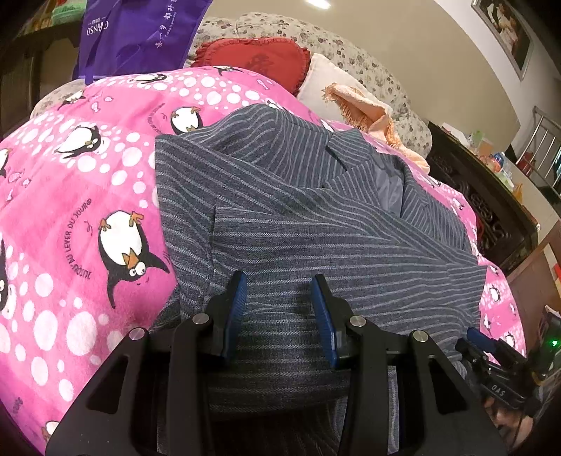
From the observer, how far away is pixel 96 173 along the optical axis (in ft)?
0.365

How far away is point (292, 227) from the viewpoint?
0.137 metres

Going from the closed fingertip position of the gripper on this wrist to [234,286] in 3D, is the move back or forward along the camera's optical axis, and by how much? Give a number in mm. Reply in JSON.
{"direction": "back", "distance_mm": 29}

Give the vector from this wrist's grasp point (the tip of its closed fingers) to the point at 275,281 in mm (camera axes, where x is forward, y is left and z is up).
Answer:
(2, 2, 2)

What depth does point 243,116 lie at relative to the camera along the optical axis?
0.554ft

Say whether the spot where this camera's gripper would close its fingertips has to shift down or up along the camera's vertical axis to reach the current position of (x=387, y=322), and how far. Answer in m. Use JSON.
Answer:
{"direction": "down", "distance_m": 0.031}

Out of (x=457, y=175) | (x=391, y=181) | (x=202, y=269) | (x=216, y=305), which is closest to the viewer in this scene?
(x=216, y=305)

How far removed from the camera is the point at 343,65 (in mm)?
675

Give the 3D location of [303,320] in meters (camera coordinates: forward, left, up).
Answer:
(0.111, -0.014, -0.050)

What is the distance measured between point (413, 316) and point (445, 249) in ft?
0.551

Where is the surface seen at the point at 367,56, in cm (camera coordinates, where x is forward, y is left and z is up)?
(66.2, -39.8, 76.3)

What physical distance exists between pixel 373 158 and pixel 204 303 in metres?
0.254

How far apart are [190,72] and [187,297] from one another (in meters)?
0.275

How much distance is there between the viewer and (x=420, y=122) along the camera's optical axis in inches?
33.17

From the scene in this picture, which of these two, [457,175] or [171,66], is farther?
[457,175]

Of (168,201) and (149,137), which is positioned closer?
(168,201)

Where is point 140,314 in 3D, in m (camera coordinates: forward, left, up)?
(0.089, 0.071, -0.044)

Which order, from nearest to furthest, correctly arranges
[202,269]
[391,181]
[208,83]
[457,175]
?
[202,269] → [208,83] → [391,181] → [457,175]

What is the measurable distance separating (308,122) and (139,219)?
0.200 metres

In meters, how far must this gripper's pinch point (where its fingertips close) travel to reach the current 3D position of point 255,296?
0.015

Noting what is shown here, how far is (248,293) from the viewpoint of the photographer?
0.126 meters

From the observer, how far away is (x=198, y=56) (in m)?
0.546

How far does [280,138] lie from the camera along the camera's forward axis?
0.183m

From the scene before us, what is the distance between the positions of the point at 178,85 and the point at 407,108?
3.444 feet

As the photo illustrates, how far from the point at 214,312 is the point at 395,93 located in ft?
3.597

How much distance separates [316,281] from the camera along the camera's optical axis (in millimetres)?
113
